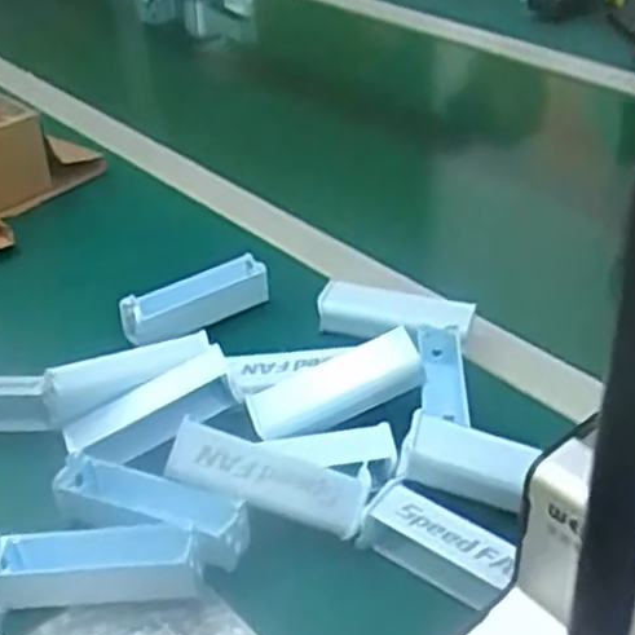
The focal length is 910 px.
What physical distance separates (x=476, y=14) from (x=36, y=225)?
61.0cm

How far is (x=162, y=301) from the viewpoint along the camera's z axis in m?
0.603

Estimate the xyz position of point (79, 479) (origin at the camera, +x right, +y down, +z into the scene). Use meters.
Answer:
(-0.126, 0.086, 0.477)

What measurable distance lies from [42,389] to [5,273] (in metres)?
0.203

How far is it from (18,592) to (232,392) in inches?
6.11

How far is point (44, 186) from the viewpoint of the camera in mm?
764

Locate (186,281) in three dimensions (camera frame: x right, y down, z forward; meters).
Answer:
(-0.089, -0.025, 0.617)

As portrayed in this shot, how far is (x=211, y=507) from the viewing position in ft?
1.468

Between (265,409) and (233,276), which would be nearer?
(265,409)

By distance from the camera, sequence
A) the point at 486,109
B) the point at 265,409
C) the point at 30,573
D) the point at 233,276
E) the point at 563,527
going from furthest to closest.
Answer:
the point at 486,109
the point at 233,276
the point at 265,409
the point at 30,573
the point at 563,527

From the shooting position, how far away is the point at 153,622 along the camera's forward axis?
42.9 centimetres

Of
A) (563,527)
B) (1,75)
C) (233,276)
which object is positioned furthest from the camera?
(1,75)

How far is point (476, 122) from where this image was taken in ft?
5.951

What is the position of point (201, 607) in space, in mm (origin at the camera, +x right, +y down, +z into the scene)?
(-56, 140, 433)

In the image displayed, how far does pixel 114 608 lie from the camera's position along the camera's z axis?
43.2cm

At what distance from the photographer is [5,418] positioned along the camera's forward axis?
54.2 centimetres

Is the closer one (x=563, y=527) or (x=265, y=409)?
(x=563, y=527)

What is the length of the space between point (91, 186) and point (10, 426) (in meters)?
0.321

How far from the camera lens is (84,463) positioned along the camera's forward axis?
1.568 ft

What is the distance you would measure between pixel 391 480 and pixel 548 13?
81.3 cm

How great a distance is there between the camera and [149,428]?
505 mm

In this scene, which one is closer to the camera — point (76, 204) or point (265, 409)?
point (265, 409)

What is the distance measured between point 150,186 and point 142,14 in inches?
21.93
